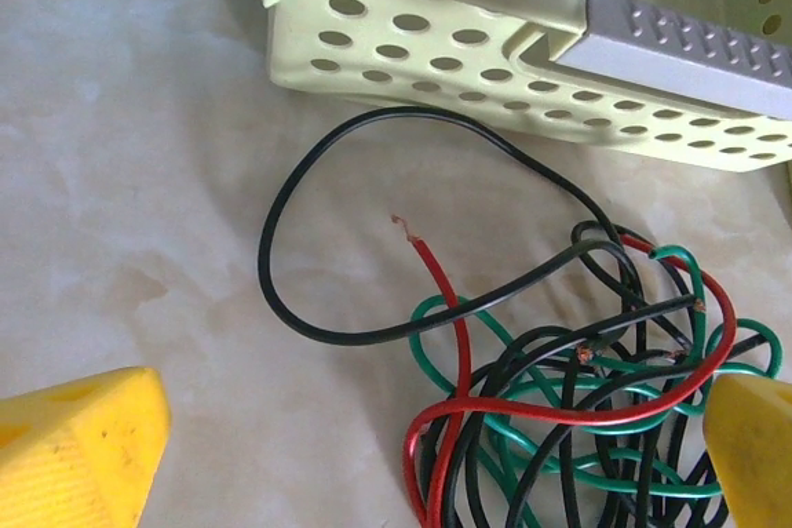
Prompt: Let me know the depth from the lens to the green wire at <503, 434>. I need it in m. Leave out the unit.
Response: 0.156

